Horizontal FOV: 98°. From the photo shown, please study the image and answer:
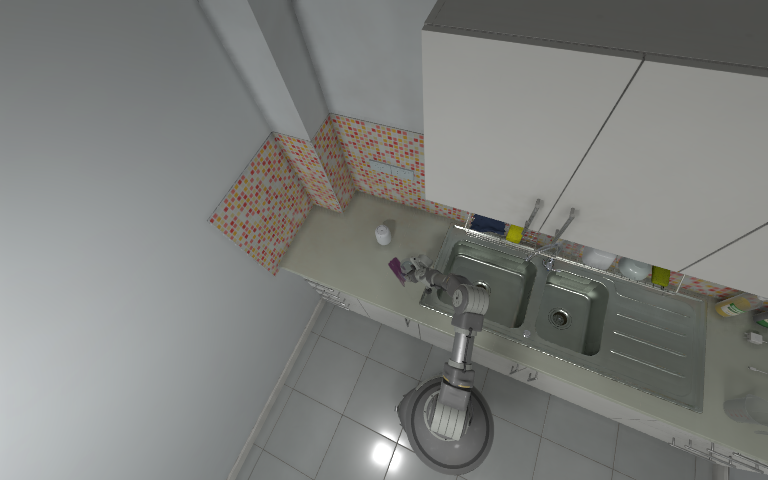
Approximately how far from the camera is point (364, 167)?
5.780 feet

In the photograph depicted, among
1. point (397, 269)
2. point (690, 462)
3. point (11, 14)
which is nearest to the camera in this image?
point (11, 14)

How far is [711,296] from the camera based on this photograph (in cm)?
150.2

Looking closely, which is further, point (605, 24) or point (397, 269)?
point (397, 269)

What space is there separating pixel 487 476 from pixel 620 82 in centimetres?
222.3

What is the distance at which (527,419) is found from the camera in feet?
6.918

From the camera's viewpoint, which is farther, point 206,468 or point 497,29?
point 206,468

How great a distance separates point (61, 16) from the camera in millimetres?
748

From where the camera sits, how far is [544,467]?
6.525 ft

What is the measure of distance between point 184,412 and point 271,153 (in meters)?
1.262

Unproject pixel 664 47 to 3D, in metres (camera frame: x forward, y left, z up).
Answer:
(0.563, -0.476, 0.326)

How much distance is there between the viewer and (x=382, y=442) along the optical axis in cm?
215.1

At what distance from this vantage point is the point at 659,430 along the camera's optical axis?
1.704m

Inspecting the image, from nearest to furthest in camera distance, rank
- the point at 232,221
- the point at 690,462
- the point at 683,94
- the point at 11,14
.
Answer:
the point at 683,94, the point at 11,14, the point at 232,221, the point at 690,462

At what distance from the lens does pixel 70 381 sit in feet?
3.335

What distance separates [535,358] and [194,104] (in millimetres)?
1677

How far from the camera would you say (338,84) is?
1.322 m

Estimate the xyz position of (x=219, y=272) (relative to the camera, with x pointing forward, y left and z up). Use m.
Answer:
(1.460, 0.724, -0.143)

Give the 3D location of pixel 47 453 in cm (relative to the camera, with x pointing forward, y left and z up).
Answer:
(102.0, 103.5, -65.7)

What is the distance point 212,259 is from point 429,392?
3.396 ft

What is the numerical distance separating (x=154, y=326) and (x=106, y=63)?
87.7 cm

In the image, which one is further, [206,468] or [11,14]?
[206,468]

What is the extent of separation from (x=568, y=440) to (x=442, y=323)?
126.2 cm
